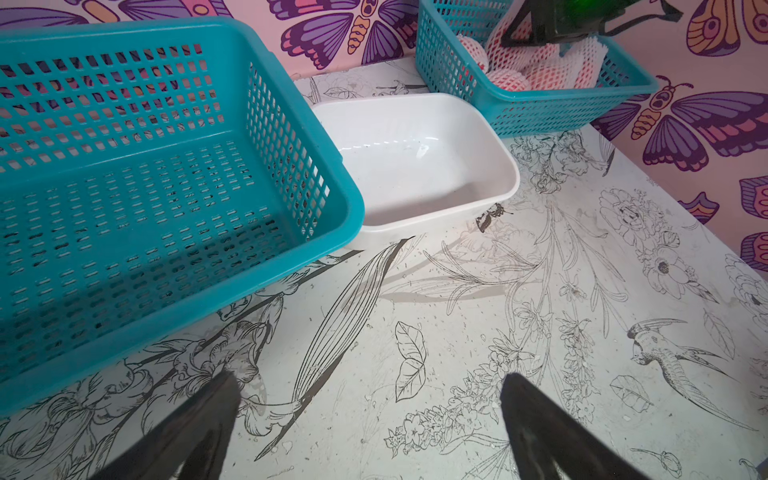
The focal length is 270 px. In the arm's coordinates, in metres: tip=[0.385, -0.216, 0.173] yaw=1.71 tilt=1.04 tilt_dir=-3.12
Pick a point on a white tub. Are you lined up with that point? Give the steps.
White tub: pixel (415, 175)
Going straight down, the gripper lands at: (332, 402)
Gap right in the picture: about 0.091 m
Gap up in the picture: about 0.251 m
Picture right, in the arm's axes = (cos(yaw), sin(yaw)) = (cos(1.71), sin(1.71)) = (-0.139, 0.990)
Picture up, in the arm's axes = (-sin(yaw), cos(yaw)) = (-0.990, -0.139)
Move = gap right * picture right + gap up * picture up = 0.091 * (-0.139, 0.990) + 0.251 * (-0.990, -0.139) = (-0.261, 0.055) m
Target = tip + move = (0.385, -0.216) + (-0.261, 0.055) = (0.124, -0.161) m
Distance to move = sqrt((-0.261)^2 + 0.055^2) = 0.267 m
Lined up (within 0.02 m)? 0.267 >= 0.02, so no
